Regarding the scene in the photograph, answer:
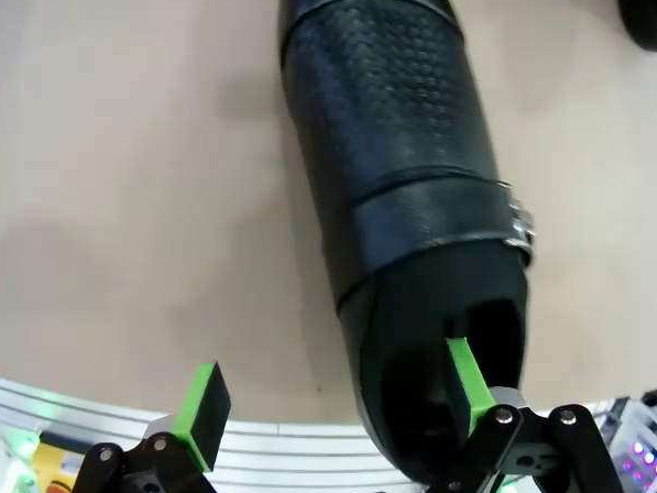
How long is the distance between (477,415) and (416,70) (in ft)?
0.359

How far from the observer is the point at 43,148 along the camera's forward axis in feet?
0.525

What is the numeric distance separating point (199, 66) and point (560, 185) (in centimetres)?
21.1

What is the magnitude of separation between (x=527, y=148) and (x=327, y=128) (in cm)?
13.4

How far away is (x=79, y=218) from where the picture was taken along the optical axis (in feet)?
0.572

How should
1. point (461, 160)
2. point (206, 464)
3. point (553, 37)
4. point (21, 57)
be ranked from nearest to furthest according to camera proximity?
point (206, 464)
point (461, 160)
point (21, 57)
point (553, 37)

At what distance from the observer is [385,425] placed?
13.3 cm

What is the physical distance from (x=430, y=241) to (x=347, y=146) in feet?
0.136

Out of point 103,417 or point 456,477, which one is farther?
point 103,417

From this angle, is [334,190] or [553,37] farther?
[553,37]

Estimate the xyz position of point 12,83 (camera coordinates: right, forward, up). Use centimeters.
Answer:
(-16.2, 14.6, 8.4)

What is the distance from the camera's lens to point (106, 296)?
7.42 inches

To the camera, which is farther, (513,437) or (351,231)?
(351,231)

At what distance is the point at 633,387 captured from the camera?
297mm

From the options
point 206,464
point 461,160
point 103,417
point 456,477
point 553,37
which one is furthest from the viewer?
point 103,417

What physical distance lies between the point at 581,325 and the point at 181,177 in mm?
281

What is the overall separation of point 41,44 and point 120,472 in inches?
7.61

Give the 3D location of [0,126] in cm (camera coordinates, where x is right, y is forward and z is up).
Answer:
(-17.1, 15.1, 6.3)

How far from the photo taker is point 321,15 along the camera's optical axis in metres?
0.132

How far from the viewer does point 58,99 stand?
155 millimetres

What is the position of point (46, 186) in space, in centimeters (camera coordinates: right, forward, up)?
(-14.3, 16.6, 3.1)

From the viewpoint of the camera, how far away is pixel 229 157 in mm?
179

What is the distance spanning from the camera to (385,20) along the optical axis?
0.127 metres
